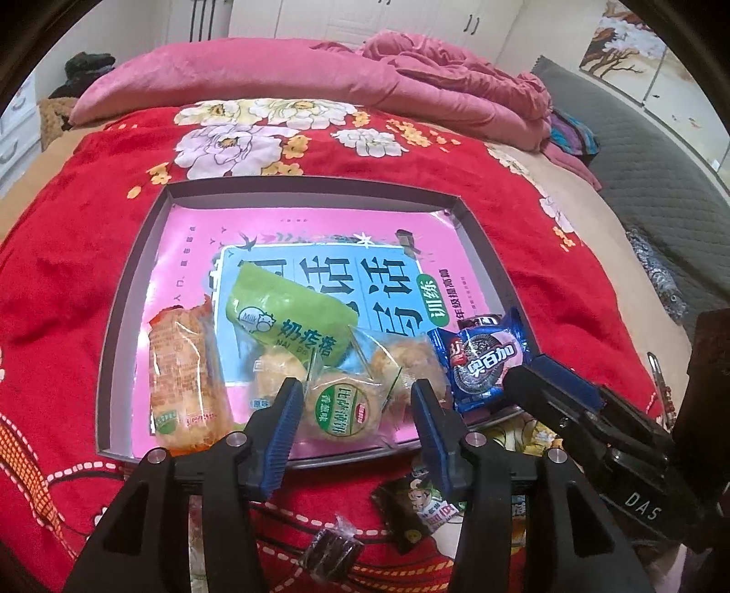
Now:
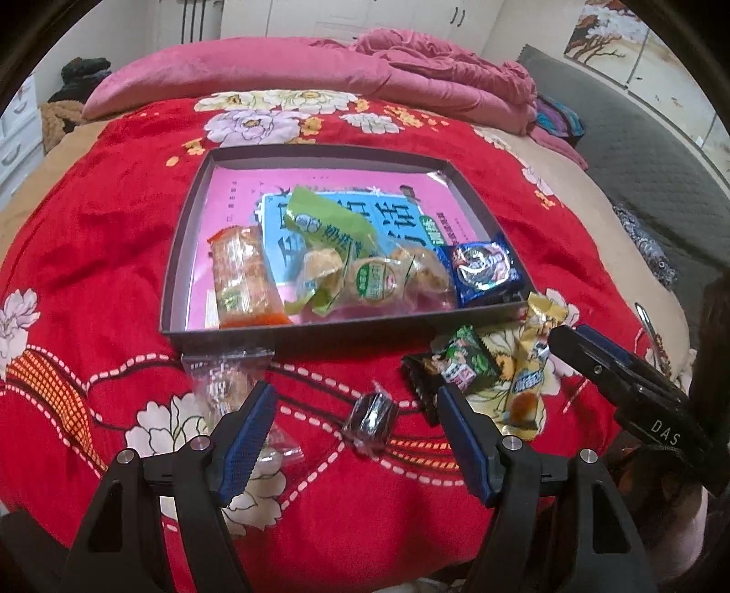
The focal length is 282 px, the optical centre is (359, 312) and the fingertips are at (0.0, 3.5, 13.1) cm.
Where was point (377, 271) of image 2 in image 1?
[345, 396]
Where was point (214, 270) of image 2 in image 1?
[151, 373]
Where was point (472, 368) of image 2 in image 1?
[456, 504]
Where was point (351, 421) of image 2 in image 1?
[308, 559]
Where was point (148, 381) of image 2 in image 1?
[99, 490]
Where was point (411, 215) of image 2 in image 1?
[406, 276]
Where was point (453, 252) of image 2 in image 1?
[452, 343]
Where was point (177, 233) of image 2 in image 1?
[113, 310]
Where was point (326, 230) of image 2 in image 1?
[283, 327]
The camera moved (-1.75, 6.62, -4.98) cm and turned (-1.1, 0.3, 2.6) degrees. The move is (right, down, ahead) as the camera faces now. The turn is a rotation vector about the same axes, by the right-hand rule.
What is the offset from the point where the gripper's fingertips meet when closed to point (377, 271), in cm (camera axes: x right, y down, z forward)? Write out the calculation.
Match in image 1: (345, 396)
Lens distortion: small
Without the rotation = (345, 396) rotated by (1.1, -0.3, -2.6) degrees = (347, 391)
Parallax in y = 391 - 271 = 120 px
Pixels from centre = 391 - 312 = 79 px
Depth = (focal length * move down - pixels from centre * move ahead) / parallax = (282 * 6.62 - 79 * (-4.98)) / 120 = (1866.84 - (-393.42)) / 120 = 2260.26 / 120 = 18.8 cm
Right of the camera = (x - centre x) * depth / focal length = (377 - 359) * 18.8 / 282 = 1.2 cm
Down from the camera = (y - centre y) * depth / focal length = (271 - 312) * 18.8 / 282 = -2.7 cm
From the fingertips = (right, down, depth) - fingertips = (1.2, -2.7, 18.8) - (0.0, 3.5, 13.1) = (1.2, -6.2, 5.7) cm
Between the fingers? no
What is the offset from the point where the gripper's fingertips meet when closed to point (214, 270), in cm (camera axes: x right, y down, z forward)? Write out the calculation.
Match in image 1: (151, 373)
Lens distortion: too large to triangulate
Depth by eye: about 17.4 cm
Right of the camera: about -9.9 cm
Down from the camera: about -2.9 cm
From the fingertips = (right, down, depth) - fingertips = (-9.9, -2.9, 17.4) - (0.0, 3.5, 13.1) = (-9.9, -6.4, 4.3) cm
Between the fingers? no
